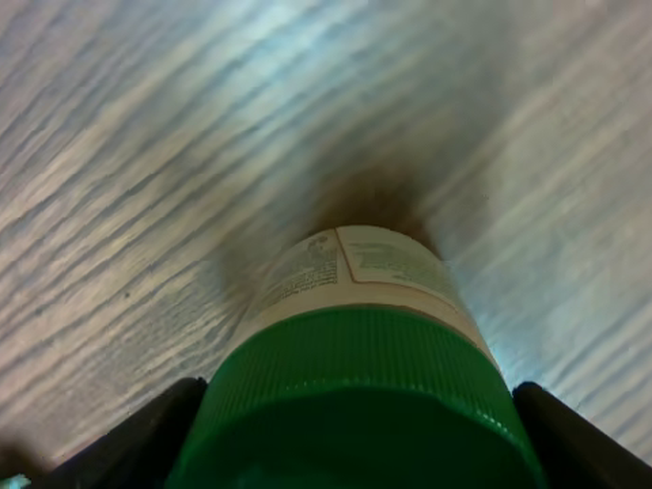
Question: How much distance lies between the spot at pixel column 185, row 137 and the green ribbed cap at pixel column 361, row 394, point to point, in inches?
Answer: 4.2

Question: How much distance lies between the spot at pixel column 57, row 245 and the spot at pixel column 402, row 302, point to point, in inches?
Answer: 4.8

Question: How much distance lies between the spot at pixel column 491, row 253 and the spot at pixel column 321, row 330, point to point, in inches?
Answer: 3.7

